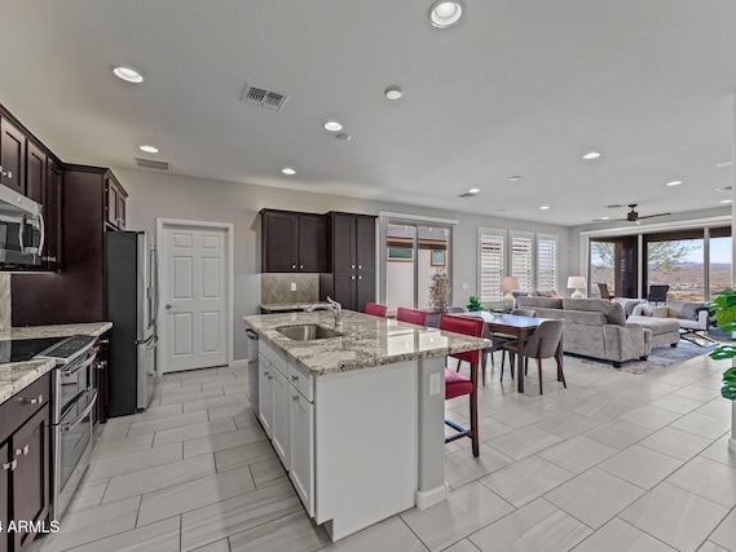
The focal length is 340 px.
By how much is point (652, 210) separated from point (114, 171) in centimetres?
948

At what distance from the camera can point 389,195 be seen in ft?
19.5

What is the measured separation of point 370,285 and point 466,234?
9.94ft

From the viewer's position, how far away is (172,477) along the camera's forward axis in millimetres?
2326

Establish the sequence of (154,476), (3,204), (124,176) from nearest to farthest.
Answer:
(3,204) < (154,476) < (124,176)

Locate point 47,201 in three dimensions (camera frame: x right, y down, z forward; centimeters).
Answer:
(-252, -59, 280)

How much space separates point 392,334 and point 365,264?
10.4ft

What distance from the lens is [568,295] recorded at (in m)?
9.15

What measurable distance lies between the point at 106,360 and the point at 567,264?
32.6 ft

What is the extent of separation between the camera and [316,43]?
208cm

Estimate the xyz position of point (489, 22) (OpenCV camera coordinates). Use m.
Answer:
(0.67, -1.39, 1.85)

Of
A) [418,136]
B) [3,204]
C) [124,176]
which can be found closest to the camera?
[3,204]

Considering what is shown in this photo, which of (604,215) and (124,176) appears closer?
(124,176)

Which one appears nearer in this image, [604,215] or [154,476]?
[154,476]

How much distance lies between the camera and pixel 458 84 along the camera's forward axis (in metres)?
2.46

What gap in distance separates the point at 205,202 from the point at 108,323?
2337 millimetres

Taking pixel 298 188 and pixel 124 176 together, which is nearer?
pixel 124 176

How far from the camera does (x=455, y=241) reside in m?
7.33

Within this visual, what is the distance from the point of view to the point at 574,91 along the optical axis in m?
2.52

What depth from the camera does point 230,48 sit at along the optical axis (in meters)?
2.14

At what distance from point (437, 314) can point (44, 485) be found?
15.8 ft

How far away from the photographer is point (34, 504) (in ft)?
5.46

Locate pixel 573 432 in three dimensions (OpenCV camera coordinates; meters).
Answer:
(1.75, 1.32, 2.83)
